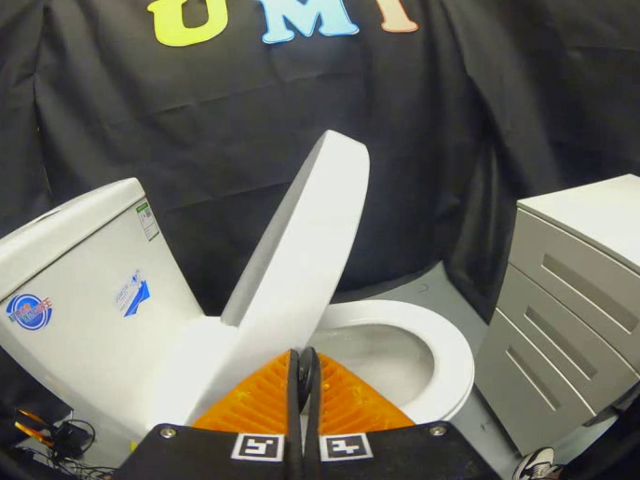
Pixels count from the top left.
Between the surface at [236, 186] and the surface at [459, 192], the one that comes first in depth is the surface at [236, 186].
In camera coordinates, the surface at [512, 148] has a depth of 844mm.
The photo places the surface at [428, 276] at a depth of 1315mm.
Seen from the camera, the surface at [197, 248] lies at a depth of 1025mm.
The distance between the lens and the surface at [70, 178] is 768mm.
